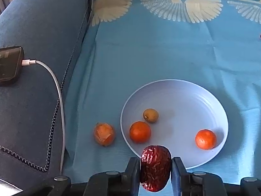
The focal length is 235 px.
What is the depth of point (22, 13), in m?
0.40
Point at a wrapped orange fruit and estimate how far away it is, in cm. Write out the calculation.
Position in the image: (104, 134)
Endpoints: (104, 123), (104, 146)
Size in pixels = 146 - 123 = 23 px
Actual size: about 4.0 cm
Depth = focal length * actual size / size in pixels = 235 * 4.0 / 23 = 40.9 cm
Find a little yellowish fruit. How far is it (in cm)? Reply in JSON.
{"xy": [150, 115], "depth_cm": 42.9}
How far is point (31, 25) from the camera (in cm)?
39.2
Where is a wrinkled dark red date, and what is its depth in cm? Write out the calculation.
Position in the image: (155, 167)
Endpoints: (155, 192), (156, 145)
Size in pixels = sqrt((156 - 155)^2 + (192 - 145)^2) = 47 px
Actual size: about 2.9 cm
Depth = focal length * actual size / size in pixels = 235 * 2.9 / 47 = 14.5 cm
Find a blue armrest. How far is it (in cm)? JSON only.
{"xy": [17, 86], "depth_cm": 30.7}
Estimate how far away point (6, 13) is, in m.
0.41
